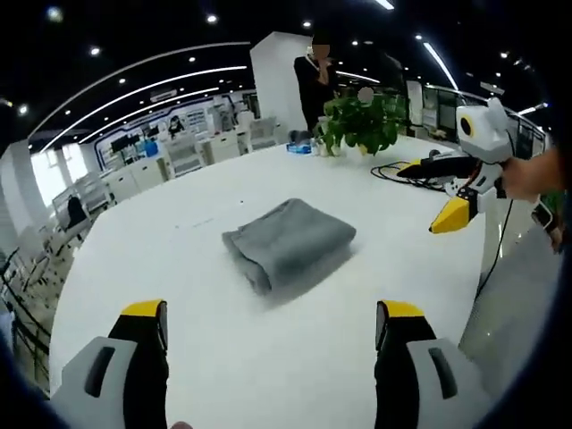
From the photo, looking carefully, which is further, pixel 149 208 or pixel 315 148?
pixel 315 148

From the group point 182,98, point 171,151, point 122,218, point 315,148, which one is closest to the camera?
point 122,218

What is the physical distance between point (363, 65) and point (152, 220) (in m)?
6.189

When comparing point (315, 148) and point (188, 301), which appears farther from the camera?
point (315, 148)

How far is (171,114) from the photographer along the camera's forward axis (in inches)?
180.51

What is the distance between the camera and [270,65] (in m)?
2.630

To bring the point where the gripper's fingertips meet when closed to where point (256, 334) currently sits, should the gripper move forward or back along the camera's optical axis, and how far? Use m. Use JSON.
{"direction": "forward", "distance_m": 0.089}

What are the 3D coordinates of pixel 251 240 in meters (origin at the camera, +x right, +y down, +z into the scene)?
(-0.051, 0.039, 0.328)

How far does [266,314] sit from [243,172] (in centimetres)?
67.1

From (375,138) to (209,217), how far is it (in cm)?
62.0

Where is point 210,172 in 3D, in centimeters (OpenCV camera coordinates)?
(-35.5, -23.5, 89.6)

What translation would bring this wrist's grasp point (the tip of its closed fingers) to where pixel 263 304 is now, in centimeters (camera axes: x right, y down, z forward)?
(-2.3, 7.4, 13.1)

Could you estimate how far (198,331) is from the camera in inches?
8.58

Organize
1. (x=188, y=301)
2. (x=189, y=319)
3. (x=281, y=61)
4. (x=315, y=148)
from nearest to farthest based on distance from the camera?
(x=189, y=319) → (x=188, y=301) → (x=315, y=148) → (x=281, y=61)

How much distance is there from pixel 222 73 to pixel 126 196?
15.687 ft

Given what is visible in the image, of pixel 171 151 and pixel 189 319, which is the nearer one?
pixel 189 319

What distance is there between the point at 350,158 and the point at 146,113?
21.070ft

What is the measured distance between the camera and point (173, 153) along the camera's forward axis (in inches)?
88.29

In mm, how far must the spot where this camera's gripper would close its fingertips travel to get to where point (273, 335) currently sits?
132

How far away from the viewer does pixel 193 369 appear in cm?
16.5

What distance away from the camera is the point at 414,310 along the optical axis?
76mm

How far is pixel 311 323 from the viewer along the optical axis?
0.717 ft

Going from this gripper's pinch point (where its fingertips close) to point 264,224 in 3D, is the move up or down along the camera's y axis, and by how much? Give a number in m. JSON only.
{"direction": "up", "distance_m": 0.038}

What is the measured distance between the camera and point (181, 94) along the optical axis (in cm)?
443.4

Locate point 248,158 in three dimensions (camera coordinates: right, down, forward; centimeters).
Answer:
(-18.2, -33.3, 101.1)

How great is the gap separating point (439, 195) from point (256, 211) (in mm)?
577

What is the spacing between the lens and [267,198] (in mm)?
543
